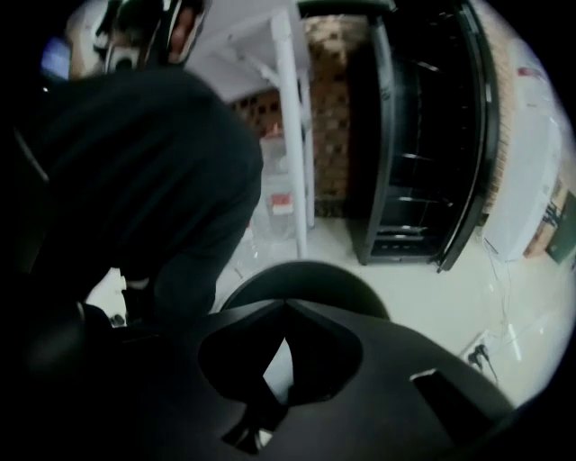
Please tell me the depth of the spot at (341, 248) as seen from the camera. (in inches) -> Looks like 27.3 inches.
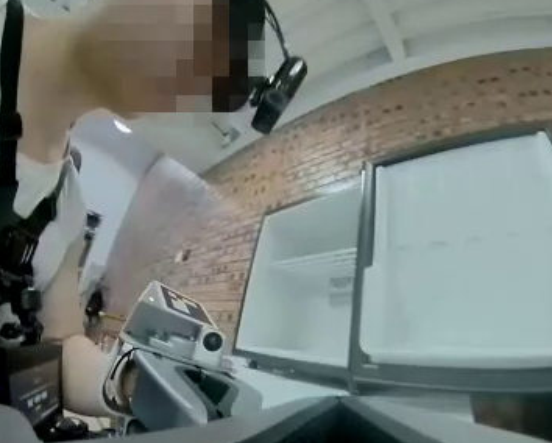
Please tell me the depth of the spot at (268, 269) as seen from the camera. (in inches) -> Looks like 25.6 inches.
